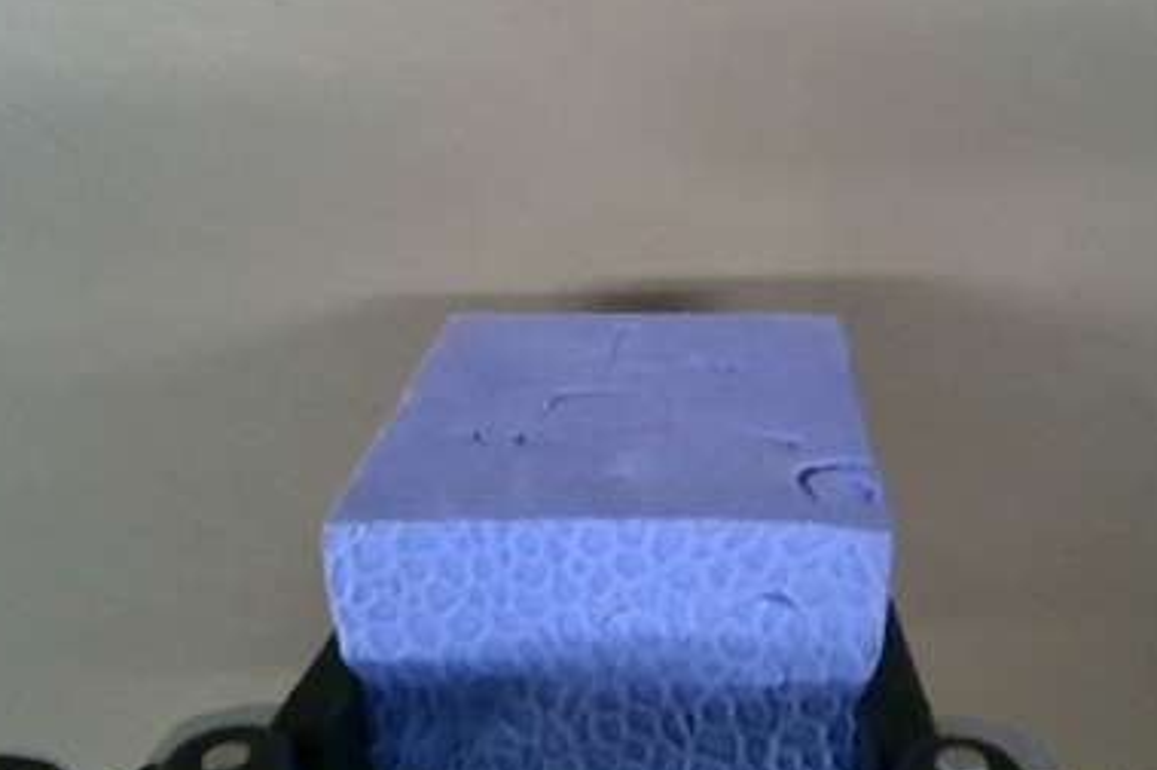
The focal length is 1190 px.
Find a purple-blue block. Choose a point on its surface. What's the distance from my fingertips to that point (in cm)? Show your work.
Where the fingertips would meet: at (625, 687), depth ≈ 16.4 cm
Purple-blue block: at (612, 548), depth ≈ 12.5 cm
Ahead = object depth - fingertip depth = 12.5 - 16.4 = -3.9 cm
Right of the fingertips ≈ 0.1 cm
Down from the fingertips ≈ -3.0 cm
Total distance = sqrt(ahead^2 + right^2 + down^2) = sqrt((-3.9)^2 + 0.1^2 + (-3.0)^2) = 4.9 cm
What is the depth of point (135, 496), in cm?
22.4
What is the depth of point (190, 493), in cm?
22.3
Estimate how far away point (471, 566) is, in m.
0.126
